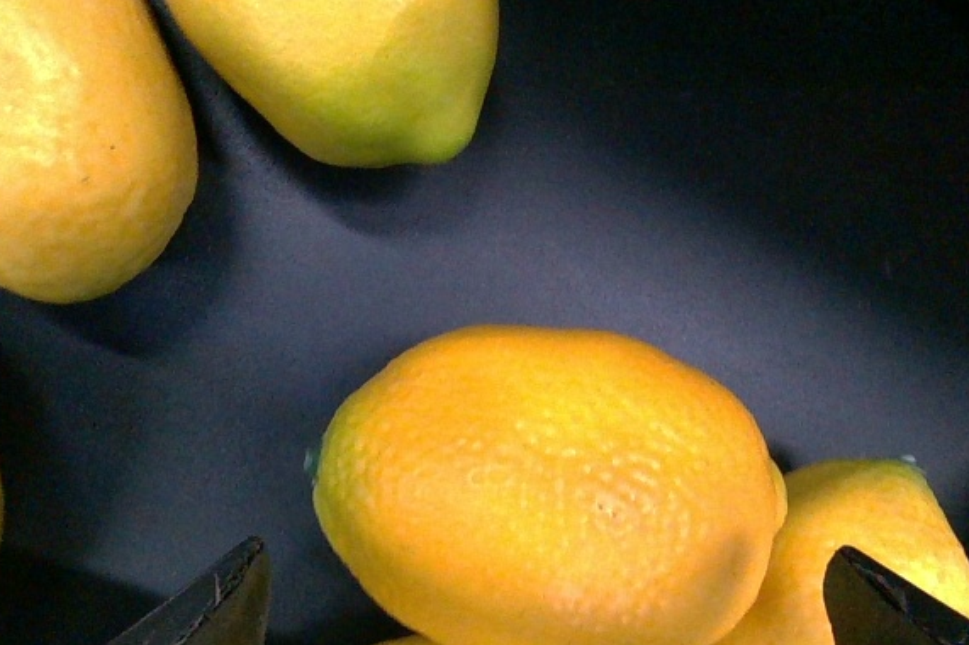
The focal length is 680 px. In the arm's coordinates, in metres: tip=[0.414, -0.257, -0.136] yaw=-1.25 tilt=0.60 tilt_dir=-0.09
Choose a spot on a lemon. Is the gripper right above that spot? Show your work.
Lemon: pixel (552, 493)
Where the gripper would land: (534, 559)
Offset right in the image ~ 0.003 m
Offset up in the image ~ 0.009 m
Image right, in the arm's axes = (cos(yaw), sin(yaw)) = (cos(-1.25), sin(-1.25)) = (0.315, -0.949)
Image up, in the arm's axes = (-sin(yaw), cos(yaw)) = (0.949, 0.315)
Move = offset right * image right + offset up * image up = 0.003 * (0.315, -0.949) + 0.009 * (0.949, 0.315) = (0.009, 0.000) m
Goal = tip + move = (0.414, -0.257) + (0.009, 0.000) = (0.423, -0.257) m
Length of the move = sqrt(0.009**2 + 0.000**2) = 0.009 m
Lined up (within 0.02 m)? 0.009 < 0.02, so yes
